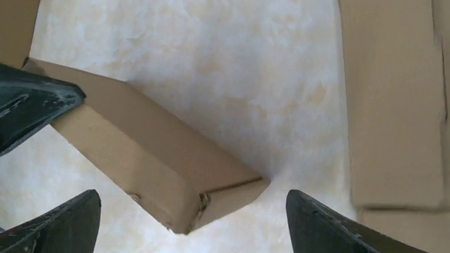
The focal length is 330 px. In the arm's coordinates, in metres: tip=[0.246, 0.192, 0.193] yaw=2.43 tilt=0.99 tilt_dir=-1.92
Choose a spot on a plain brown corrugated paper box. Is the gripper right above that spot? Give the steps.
Plain brown corrugated paper box: pixel (435, 14)
Spot straight below the gripper: (289, 176)
Gap right in the picture ~ 0.111 m
Gap up in the picture ~ 0.117 m
Picture right, in the arm's axes = (cos(yaw), sin(yaw)) = (cos(2.43), sin(2.43)) = (-0.757, 0.653)
Picture up, in the arm's axes = (-sin(yaw), cos(yaw)) = (-0.653, -0.757)
Move = gap right * picture right + gap up * picture up = 0.111 * (-0.757, 0.653) + 0.117 * (-0.653, -0.757) = (-0.160, -0.016) m
Target = tip + move = (0.246, 0.192) + (-0.160, -0.016) = (0.086, 0.176) m
Distance to move = sqrt((-0.160)**2 + (-0.016)**2) = 0.161 m
Lined up (within 0.02 m)? 0.161 >= 0.02, so no
